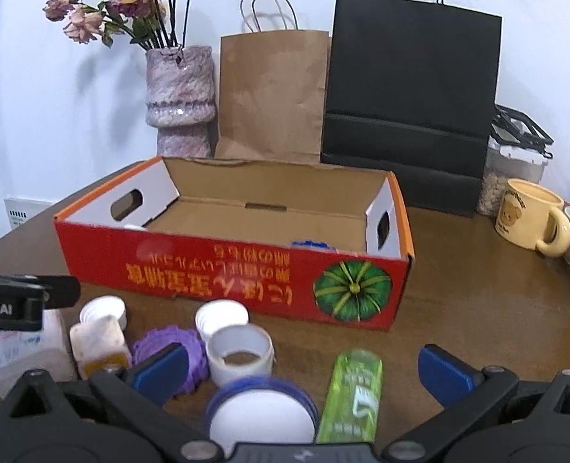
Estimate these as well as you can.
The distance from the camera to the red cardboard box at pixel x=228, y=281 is 11.2 in.
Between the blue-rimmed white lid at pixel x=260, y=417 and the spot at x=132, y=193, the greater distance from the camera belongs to the spot at x=132, y=193.
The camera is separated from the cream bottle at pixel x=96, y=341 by 8.3 in.
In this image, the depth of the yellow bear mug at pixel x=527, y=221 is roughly 16.2 in.
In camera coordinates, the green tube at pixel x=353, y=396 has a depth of 7.2 in.
